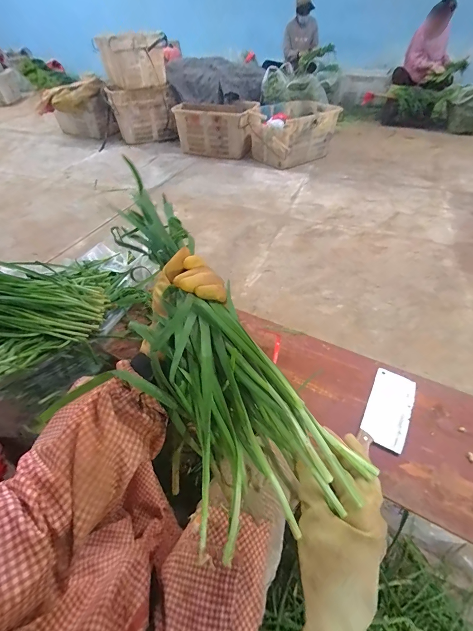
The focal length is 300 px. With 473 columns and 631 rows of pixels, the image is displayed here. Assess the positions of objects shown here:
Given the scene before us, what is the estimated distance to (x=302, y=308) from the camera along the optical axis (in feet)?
4.49

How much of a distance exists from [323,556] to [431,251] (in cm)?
182.6

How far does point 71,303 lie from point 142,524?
46.4 centimetres

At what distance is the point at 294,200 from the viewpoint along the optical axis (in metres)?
2.13

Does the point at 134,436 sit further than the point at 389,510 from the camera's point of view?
No

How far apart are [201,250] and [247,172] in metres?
1.23

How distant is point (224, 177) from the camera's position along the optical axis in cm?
244.2

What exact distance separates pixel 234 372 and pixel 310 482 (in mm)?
126

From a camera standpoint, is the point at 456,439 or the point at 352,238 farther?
the point at 352,238

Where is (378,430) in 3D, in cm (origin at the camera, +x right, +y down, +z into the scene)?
(28.1, 22.7, 59.4)

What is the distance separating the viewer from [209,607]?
355 mm

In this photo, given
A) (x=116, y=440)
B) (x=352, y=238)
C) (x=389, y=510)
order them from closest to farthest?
(x=116, y=440) < (x=389, y=510) < (x=352, y=238)

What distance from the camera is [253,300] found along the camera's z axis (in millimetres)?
1402

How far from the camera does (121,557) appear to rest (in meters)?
0.38

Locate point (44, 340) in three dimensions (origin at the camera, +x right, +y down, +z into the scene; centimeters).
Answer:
(-40.9, 5.3, 63.9)

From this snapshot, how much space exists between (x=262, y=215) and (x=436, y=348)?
1287 millimetres

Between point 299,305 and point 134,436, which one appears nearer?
point 134,436

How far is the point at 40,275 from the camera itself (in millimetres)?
713

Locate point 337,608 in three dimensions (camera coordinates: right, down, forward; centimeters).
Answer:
(7.7, 22.2, 22.7)

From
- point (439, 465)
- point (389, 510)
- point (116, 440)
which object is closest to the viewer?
point (116, 440)

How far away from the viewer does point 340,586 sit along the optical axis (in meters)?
0.23

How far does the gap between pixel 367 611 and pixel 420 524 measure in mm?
614

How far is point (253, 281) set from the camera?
4.915 ft
